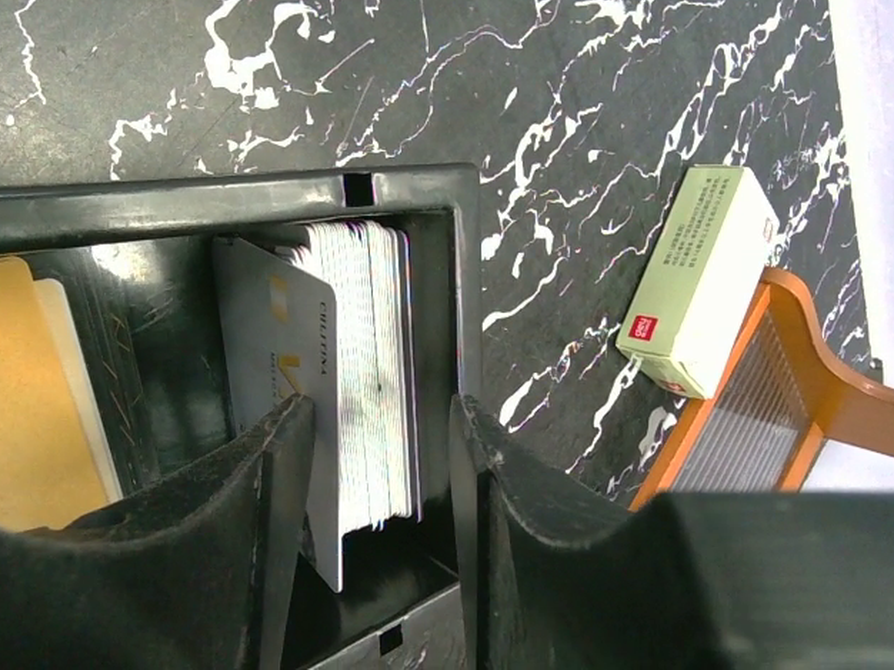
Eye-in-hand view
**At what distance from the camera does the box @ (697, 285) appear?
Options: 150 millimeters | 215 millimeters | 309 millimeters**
309 millimeters

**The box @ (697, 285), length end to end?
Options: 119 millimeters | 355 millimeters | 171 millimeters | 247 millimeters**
119 millimeters

